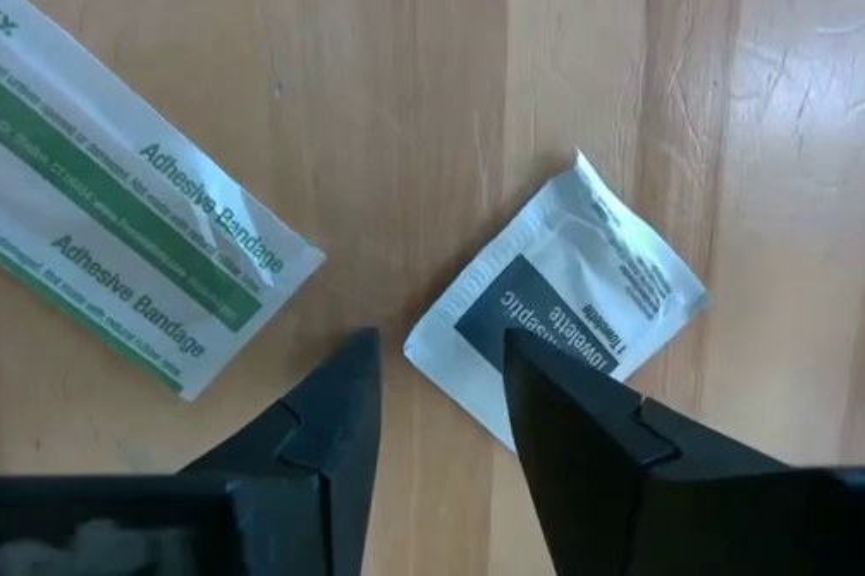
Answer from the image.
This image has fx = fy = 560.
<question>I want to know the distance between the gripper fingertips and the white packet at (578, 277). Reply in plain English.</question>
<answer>3.2 centimetres.</answer>
